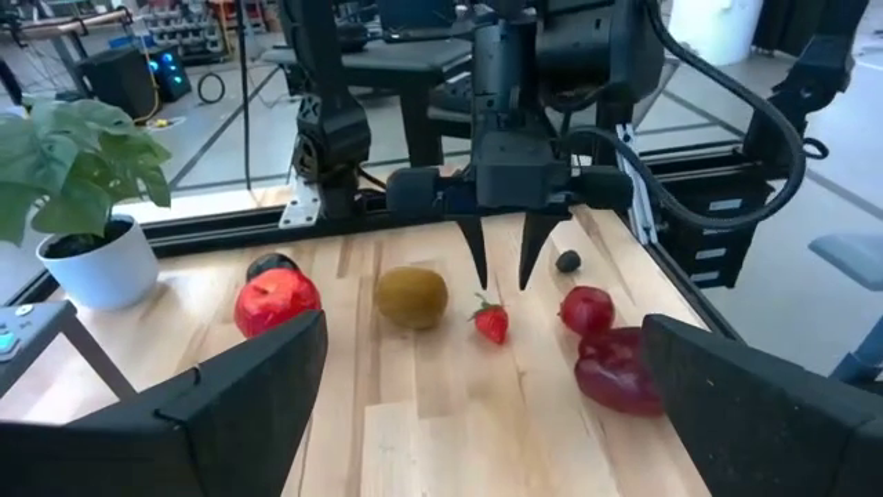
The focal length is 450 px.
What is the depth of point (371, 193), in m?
0.627
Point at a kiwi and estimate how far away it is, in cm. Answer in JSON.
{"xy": [411, 296], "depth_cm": 42.2}
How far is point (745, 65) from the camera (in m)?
3.782
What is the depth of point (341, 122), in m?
0.525
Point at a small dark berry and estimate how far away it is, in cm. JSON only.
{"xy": [566, 260], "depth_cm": 49.3}
